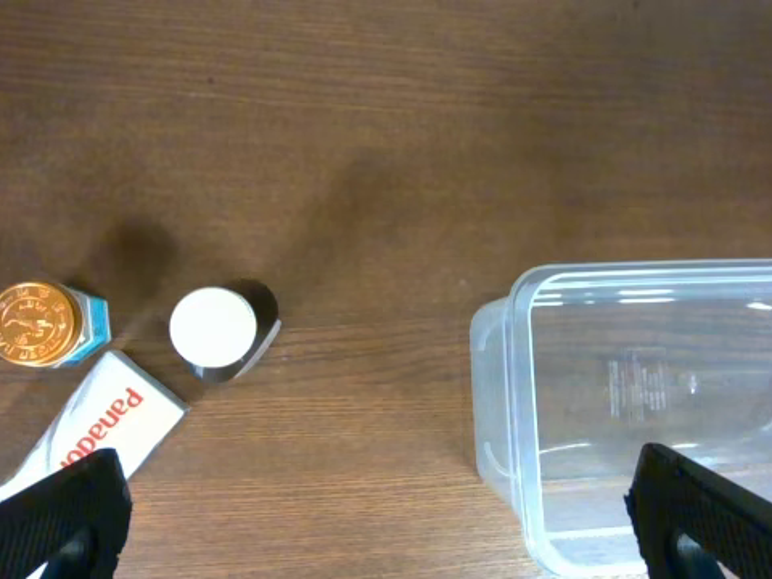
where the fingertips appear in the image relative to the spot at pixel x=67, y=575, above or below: above
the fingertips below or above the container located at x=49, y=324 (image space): below
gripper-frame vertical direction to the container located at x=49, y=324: down
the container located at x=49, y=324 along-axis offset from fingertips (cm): 13.6
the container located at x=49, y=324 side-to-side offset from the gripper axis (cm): left 15.4
